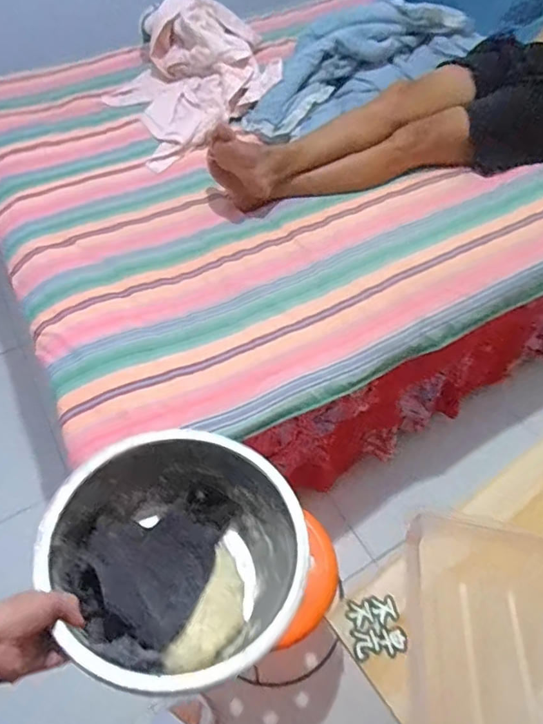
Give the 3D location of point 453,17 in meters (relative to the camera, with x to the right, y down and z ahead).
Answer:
(0.545, -1.031, 1.529)

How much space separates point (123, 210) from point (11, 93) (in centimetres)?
76.8

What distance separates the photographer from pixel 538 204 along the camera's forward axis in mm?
1295

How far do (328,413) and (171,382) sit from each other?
13.21 inches

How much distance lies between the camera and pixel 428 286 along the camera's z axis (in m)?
1.143

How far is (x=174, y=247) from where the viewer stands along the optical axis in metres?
1.269

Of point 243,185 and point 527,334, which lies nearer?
point 243,185

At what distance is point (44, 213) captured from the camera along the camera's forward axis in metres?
1.399

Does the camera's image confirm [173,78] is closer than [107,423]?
No

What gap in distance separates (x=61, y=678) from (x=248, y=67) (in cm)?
164.6

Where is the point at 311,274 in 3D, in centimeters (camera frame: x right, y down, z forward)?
(9.2, -20.1, 117.6)

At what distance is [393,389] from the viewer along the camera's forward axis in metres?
1.157

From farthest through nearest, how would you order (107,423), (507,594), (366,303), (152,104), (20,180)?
(152,104)
(20,180)
(366,303)
(107,423)
(507,594)

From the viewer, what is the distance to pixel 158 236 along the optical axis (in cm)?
129.5

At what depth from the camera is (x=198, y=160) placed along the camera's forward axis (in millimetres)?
1442

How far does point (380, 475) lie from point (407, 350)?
40.3cm

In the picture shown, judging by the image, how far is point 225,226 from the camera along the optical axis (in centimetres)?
130.7

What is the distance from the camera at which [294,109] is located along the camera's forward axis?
146.4 cm

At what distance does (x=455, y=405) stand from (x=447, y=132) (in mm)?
718

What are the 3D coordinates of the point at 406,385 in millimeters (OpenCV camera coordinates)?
(311, 53, 1176)

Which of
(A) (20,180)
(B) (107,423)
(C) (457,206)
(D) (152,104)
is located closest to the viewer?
(B) (107,423)

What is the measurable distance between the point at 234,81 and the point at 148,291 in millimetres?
805

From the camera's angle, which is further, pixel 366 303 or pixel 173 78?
pixel 173 78
